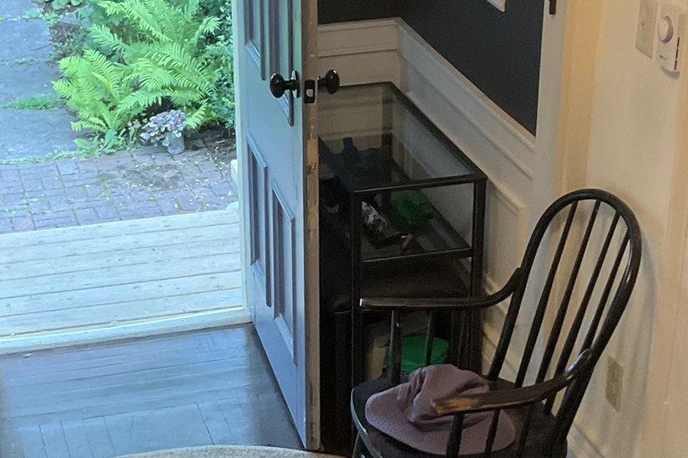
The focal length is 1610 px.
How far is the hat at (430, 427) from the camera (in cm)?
351.7
